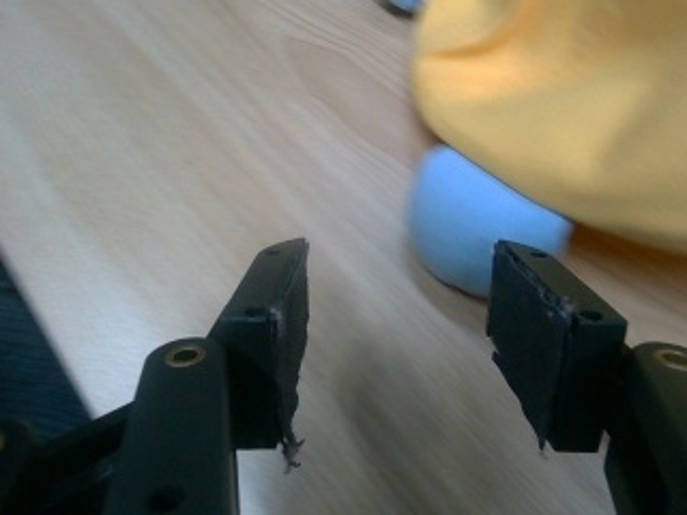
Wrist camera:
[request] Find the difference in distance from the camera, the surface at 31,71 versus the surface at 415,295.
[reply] 5.4 cm
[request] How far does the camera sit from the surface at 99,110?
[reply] 17.7 cm
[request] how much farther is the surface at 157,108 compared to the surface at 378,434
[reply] 5.8 cm
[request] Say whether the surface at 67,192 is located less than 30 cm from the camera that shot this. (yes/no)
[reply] Yes
